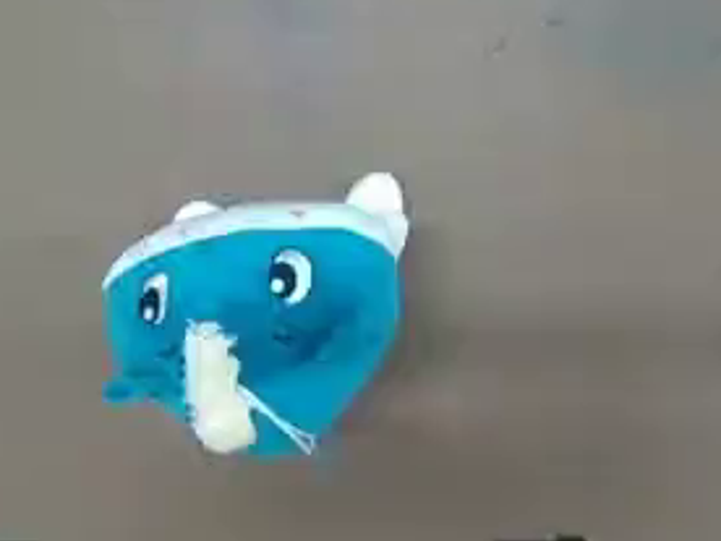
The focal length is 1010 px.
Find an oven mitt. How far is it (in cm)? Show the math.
Pixel: (254, 314)
Opposite edges: (105, 314), (398, 314)
Span in the image = 398 - 105 = 293 px
Physical span: about 13.4 cm
Distance = focal length * physical span / span in the image = 1010 * 13.4 / 293 = 46.2 cm
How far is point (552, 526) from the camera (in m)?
0.613
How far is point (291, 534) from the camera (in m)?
0.623
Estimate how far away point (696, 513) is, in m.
0.610
